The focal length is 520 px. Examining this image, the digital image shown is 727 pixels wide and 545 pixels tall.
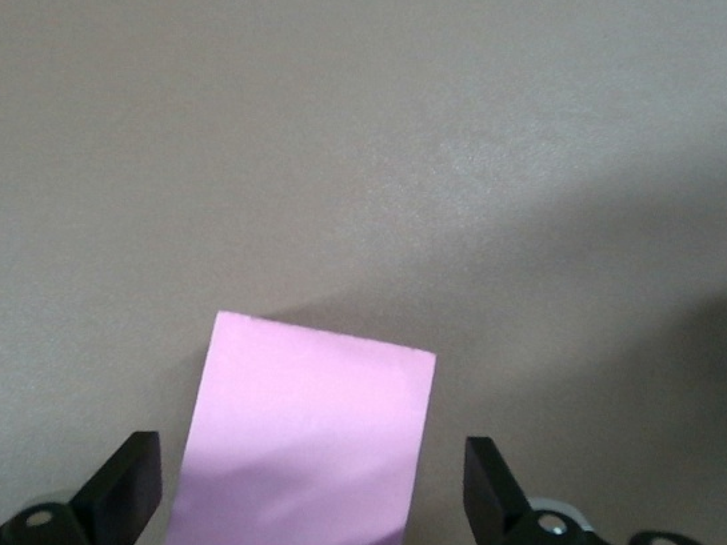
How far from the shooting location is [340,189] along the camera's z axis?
201 mm

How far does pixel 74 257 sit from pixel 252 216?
2.64 inches

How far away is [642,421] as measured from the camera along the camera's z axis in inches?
8.11

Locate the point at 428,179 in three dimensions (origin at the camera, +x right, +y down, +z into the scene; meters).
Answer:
(0.026, -0.037, 0.206)

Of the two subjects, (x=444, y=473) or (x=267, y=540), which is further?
(x=444, y=473)

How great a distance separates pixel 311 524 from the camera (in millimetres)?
128

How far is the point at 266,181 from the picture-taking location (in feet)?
0.648

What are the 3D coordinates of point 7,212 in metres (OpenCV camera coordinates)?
(-0.132, -0.022, 0.185)

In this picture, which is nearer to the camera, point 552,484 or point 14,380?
point 14,380

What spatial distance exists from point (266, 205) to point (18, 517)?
12.5 cm

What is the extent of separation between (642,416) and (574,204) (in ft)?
0.288

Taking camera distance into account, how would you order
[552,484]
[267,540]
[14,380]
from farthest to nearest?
[552,484]
[14,380]
[267,540]

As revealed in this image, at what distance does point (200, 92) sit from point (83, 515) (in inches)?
5.96

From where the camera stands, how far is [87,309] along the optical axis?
0.605ft

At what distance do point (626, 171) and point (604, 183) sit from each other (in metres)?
0.011

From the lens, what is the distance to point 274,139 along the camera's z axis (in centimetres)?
20.0

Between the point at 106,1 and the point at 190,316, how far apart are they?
0.424 ft

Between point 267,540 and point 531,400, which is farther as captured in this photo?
point 531,400

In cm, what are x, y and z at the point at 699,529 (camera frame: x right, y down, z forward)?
(13.0, 10.0, 20.4)

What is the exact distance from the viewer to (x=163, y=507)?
0.180 m

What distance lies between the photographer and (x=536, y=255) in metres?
0.208

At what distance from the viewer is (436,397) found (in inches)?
7.74

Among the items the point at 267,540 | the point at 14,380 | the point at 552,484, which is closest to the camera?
the point at 267,540
